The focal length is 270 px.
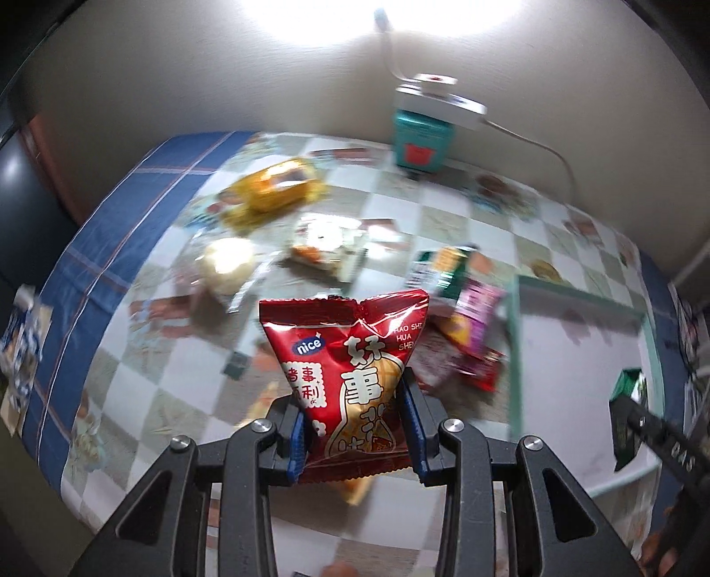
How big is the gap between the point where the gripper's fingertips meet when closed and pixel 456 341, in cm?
9.7

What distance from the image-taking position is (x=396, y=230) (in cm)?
30.5

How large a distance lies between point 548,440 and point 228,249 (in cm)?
36.2

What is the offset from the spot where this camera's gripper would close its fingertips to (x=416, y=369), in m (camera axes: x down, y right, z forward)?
(0.012, 0.046, 0.061)

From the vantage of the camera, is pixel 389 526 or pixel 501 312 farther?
pixel 501 312

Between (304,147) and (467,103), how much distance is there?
0.866 ft

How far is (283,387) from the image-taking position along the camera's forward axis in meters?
0.21

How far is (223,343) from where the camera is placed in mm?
232

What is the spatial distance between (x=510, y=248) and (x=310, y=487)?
34.2 cm

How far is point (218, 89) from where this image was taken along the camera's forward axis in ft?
1.15

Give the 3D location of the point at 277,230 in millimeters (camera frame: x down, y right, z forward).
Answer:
(-86, -88, 298)

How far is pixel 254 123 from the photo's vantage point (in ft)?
1.36

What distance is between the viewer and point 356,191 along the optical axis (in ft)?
1.11

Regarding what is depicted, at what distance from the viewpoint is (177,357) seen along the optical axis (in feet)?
0.72

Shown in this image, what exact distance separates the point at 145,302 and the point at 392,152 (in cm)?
41.6

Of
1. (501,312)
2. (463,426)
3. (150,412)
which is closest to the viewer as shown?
(463,426)

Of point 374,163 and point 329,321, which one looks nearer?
point 329,321

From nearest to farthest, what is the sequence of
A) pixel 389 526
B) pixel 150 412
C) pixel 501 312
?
pixel 389 526 < pixel 150 412 < pixel 501 312

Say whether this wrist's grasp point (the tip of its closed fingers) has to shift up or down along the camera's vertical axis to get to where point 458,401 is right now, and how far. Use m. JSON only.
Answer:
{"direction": "down", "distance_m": 0.050}

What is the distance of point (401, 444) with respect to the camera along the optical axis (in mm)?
99

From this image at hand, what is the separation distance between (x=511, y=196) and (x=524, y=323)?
0.758 feet

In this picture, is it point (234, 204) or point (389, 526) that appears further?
point (234, 204)

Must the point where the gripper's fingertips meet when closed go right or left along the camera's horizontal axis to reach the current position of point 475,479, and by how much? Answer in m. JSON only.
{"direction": "right", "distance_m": 0.030}

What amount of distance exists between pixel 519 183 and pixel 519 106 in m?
0.14

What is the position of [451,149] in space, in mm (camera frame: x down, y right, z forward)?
(-260, 164, 383)

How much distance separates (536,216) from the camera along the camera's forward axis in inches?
13.45

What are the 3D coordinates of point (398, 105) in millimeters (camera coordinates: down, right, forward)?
(-275, 62, 300)
